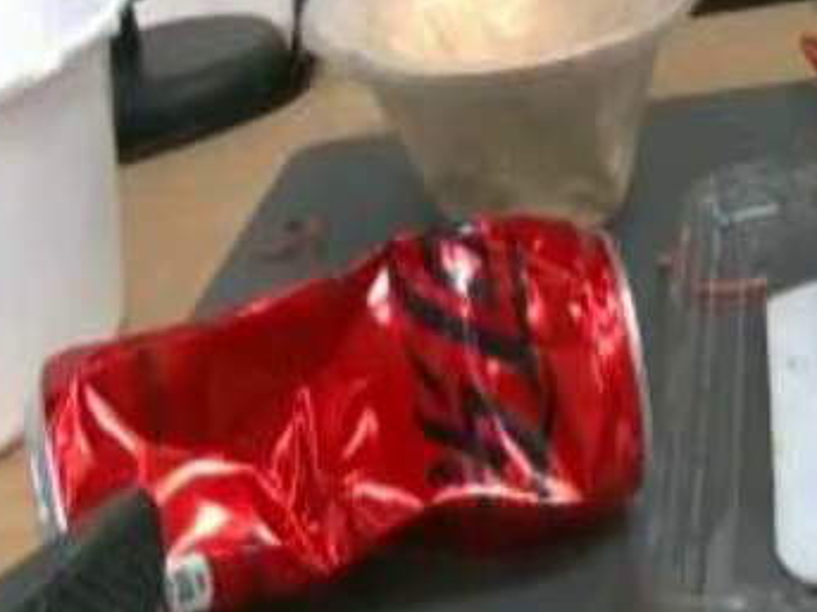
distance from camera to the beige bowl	38.0 cm
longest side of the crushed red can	13.4 cm
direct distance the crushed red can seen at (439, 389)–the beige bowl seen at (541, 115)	12.9 cm
